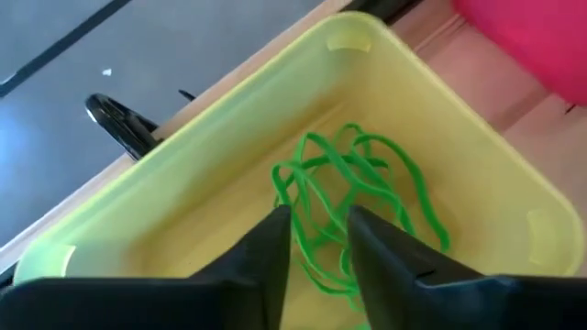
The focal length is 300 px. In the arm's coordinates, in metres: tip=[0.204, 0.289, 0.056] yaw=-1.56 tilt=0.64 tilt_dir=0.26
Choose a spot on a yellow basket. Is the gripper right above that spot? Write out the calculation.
Yellow basket: at (168, 216)
Going straight down, the gripper lands at: (333, 229)
Offset right in the picture ~ -0.095 m
Offset up in the picture ~ 0.008 m
Picture right, in the arm's axes = (cos(yaw), sin(yaw)) = (cos(-1.56), sin(-1.56)) = (0.011, -1.000)
Picture up, in the arm's axes = (-sin(yaw), cos(yaw)) = (1.000, 0.011)
Move = offset right * picture right + offset up * picture up = -0.095 * (0.011, -1.000) + 0.008 * (1.000, 0.011) = (0.007, 0.095) m
Target = tip + move = (0.204, 0.289) + (0.007, 0.095) = (0.211, 0.384) m
Distance to move = sqrt(0.007**2 + 0.095**2) = 0.095 m
Lined up (within 0.02 m)? 0.095 >= 0.02, so no
